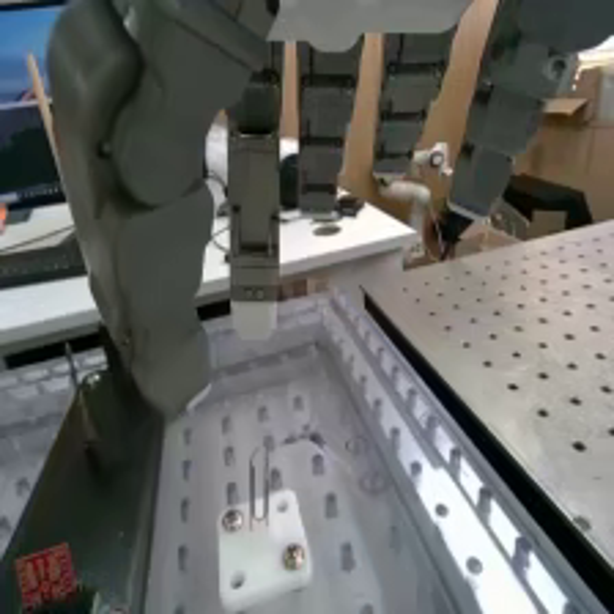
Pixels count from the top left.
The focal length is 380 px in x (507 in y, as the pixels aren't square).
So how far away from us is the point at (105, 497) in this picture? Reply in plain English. About 200 millimeters.
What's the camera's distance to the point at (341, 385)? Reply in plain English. The camera is 271 millimeters from the point at (341, 385).
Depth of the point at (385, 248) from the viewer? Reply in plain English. Around 724 millimeters.
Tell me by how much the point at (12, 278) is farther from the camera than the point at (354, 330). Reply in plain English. by 396 millimeters
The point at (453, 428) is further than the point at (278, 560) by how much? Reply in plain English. That's about 61 millimeters.
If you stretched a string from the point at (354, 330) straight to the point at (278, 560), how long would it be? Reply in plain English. 187 millimeters or so.
